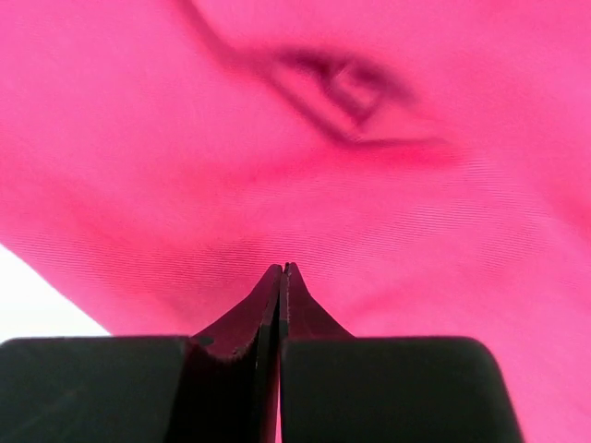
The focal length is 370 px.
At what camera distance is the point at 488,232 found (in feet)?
0.62

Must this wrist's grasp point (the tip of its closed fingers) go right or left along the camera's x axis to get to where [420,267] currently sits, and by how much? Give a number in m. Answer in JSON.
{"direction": "right", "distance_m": 0.072}

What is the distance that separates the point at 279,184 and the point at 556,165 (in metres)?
0.14

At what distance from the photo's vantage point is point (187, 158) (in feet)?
0.64

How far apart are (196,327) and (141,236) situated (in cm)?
6.3

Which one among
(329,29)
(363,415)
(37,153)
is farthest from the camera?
(37,153)

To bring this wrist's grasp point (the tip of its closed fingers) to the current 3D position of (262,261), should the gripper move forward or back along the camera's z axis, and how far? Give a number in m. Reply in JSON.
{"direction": "forward", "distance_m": 0.053}

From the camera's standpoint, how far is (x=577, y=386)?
20.4 centimetres

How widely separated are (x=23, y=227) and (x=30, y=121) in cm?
6.4

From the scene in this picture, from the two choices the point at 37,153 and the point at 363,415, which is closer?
the point at 363,415

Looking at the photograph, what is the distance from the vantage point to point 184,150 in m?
0.20

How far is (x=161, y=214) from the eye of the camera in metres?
0.21

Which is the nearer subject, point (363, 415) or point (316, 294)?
point (363, 415)

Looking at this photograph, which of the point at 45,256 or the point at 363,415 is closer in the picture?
the point at 363,415

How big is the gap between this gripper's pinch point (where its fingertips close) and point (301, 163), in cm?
6.3

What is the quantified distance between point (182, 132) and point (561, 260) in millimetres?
211

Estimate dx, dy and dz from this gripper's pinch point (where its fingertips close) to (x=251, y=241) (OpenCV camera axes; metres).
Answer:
(-0.020, -0.010, 0.051)

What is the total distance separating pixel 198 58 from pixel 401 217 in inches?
5.22

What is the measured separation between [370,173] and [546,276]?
109mm

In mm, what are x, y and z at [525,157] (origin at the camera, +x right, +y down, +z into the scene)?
(114, -33, 180)

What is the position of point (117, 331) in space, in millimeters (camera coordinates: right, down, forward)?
(-113, 68, 228)

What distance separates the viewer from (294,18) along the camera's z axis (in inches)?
6.55

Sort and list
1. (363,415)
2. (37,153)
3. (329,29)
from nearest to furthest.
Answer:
(363,415) < (329,29) < (37,153)

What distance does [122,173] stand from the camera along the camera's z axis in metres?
0.20

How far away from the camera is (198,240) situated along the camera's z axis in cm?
20.6

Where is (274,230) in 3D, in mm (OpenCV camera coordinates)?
(-12, 3, 199)

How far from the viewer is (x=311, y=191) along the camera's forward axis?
19.2 centimetres
